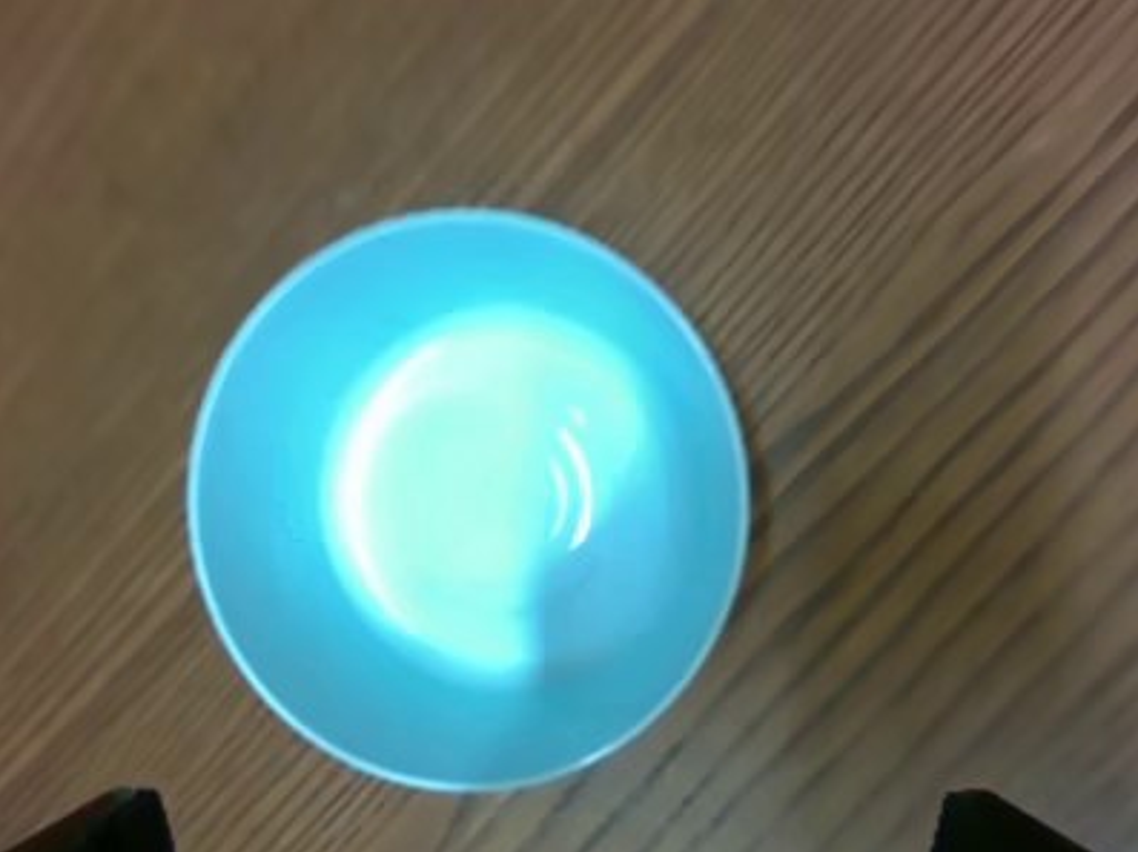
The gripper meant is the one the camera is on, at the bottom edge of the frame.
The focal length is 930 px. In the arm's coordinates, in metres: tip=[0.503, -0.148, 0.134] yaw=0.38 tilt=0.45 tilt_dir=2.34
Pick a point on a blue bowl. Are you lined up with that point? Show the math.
Blue bowl: pixel (471, 463)
Where the gripper would land: (633, 647)
Offset right in the picture ≈ -0.043 m
Offset up in the picture ≈ 0.042 m
Picture right, in the arm's axes = (cos(yaw), sin(yaw)) = (cos(0.38), sin(0.38)) = (0.929, 0.371)
Picture up, in the arm's axes = (-sin(yaw), cos(yaw)) = (-0.371, 0.929)
Move = offset right × picture right + offset up × picture up = -0.043 × (0.929, 0.371) + 0.042 × (-0.371, 0.929) = (-0.056, 0.023) m
Target = tip + move = (0.503, -0.148) + (-0.056, 0.023) = (0.447, -0.125) m
Distance to move = √((-0.056)² + 0.023²) = 0.061 m
Lined up (within 0.02 m)? 0.061 ≥ 0.02, so no
